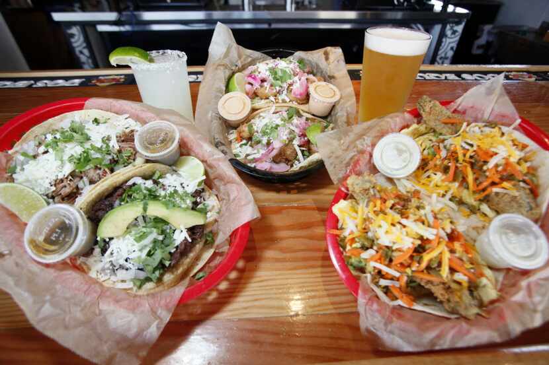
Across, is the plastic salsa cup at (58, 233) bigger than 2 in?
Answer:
Yep.
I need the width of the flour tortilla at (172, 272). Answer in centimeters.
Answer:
13.0 cm.
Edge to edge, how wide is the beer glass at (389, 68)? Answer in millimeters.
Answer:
75 mm.
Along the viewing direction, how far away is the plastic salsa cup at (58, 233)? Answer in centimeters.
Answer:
32.0 cm.
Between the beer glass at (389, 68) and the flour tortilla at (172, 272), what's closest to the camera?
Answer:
The flour tortilla.
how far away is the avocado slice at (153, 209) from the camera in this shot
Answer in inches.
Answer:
13.2 in.
